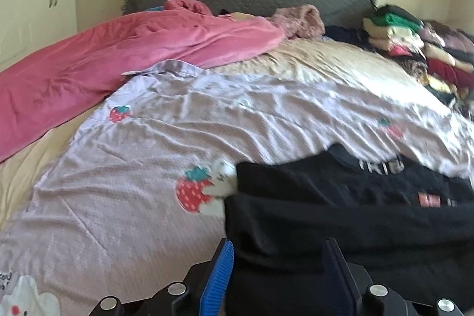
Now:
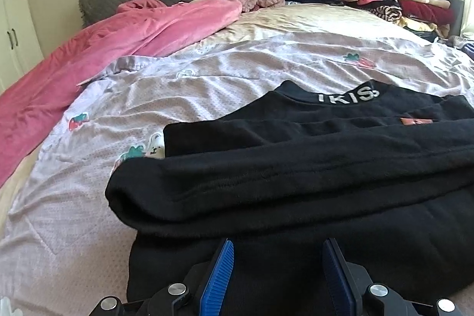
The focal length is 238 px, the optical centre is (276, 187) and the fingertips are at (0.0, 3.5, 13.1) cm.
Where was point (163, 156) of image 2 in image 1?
[237, 190]
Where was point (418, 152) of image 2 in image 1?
[429, 229]
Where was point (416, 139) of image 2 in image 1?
[430, 219]
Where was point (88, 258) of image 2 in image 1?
[154, 264]
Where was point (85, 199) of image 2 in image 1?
[145, 204]
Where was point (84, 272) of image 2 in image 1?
[149, 276]
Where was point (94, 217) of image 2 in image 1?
[158, 225]
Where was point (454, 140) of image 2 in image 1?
[455, 222]
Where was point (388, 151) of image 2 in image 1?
[412, 227]
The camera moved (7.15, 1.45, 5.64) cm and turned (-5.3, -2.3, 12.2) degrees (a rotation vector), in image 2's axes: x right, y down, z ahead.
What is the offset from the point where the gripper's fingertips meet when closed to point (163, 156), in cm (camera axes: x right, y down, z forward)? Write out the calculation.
In image 1: (237, 190)
Lens distortion: too large to triangulate
Depth by eye ≈ 22.1 cm
Right of the camera ≈ -11.4 cm
Down from the camera ≈ -3.1 cm
From the fingertips = (right, down, depth) - fingertips = (-11.4, -3.1, 22.1) - (0.0, 3.5, 13.1) = (-11.4, -6.6, 9.0) cm
Would the fingertips close on that exact spot? no
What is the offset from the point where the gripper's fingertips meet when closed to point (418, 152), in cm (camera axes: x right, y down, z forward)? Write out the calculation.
In image 1: (429, 229)
Lens distortion: too large to triangulate
Depth by eye ≈ 14.7 cm
Right of the camera ≈ 10.2 cm
Down from the camera ≈ -2.5 cm
From the fingertips = (right, down, depth) - fingertips = (10.2, -2.5, 14.7) - (0.0, 3.5, 13.1) = (10.2, -6.0, 1.6) cm
Would the fingertips close on that exact spot? no
